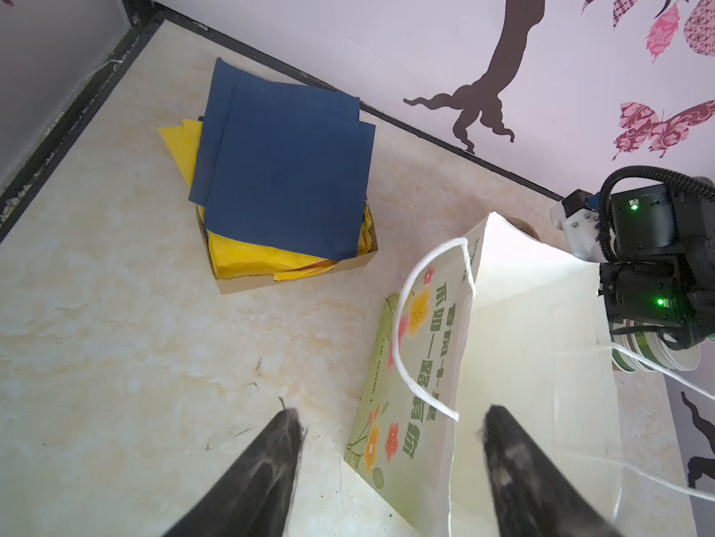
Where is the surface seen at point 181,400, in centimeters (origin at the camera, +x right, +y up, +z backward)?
(-19.3, -13.6, -36.5)

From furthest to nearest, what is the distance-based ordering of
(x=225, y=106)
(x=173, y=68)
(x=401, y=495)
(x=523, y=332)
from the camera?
(x=173, y=68) > (x=225, y=106) > (x=523, y=332) > (x=401, y=495)

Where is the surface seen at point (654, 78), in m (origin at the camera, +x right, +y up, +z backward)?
(0.512, 0.305, -0.449)

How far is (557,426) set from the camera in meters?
0.24

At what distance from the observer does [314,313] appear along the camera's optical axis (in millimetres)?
431

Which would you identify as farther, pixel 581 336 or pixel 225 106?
pixel 225 106

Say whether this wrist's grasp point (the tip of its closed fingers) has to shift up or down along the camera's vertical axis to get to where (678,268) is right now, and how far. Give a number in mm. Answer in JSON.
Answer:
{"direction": "up", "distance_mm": 47}

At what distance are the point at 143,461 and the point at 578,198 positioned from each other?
0.56 m

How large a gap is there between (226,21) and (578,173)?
0.78 m

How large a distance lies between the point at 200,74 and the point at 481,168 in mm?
537

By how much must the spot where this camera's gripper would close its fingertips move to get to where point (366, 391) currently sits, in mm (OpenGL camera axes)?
(5, -105, -311)

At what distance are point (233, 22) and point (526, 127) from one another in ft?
1.90

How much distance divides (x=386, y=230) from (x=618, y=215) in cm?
31.4

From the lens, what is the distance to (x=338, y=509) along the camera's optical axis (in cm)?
37.3

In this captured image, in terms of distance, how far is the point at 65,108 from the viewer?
1.522ft

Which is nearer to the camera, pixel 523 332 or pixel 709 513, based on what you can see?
pixel 523 332

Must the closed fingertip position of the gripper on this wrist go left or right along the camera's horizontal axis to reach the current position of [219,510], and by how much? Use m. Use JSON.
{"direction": "left", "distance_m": 0.036}

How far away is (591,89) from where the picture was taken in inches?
19.24

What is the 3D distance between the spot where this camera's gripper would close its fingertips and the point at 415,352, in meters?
0.20

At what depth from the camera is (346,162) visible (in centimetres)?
43.5

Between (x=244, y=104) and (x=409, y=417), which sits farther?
(x=244, y=104)

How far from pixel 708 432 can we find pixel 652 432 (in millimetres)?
153

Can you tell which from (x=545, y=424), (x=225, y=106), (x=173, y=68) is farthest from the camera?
(x=173, y=68)

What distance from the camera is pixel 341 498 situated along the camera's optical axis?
376 mm

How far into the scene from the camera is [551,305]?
278mm

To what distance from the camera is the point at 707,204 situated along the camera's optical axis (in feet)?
0.71

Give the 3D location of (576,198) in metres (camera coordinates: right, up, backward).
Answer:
(0.278, 0.083, -0.349)
